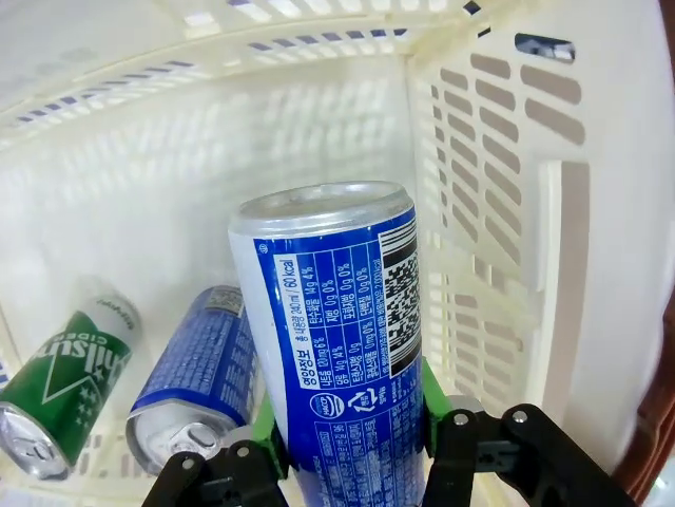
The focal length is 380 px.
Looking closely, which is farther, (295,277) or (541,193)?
(541,193)

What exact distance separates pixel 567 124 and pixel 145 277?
0.822ft

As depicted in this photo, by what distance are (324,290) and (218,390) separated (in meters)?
0.085

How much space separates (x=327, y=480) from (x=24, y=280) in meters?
0.277

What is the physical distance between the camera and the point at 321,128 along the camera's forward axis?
0.219m

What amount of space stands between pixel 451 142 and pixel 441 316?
0.109 metres

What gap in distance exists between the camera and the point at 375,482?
0.344 ft

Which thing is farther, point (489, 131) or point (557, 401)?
point (489, 131)

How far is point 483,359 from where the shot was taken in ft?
0.593

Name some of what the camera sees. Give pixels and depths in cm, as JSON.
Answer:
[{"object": "blue can", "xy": [340, 349], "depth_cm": 9.0}, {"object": "green can", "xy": [63, 375], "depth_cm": 15.2}]

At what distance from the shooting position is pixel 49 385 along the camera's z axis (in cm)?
14.0

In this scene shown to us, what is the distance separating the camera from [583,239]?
0.095 m

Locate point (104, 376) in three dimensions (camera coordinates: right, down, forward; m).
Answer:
(-0.138, 0.059, 0.184)

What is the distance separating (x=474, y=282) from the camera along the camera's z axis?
0.181 metres

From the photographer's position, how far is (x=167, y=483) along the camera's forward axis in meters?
0.084

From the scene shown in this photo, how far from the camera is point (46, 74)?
0.321 ft

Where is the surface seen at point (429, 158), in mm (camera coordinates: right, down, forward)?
(49, -67, 213)

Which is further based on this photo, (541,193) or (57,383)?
(57,383)
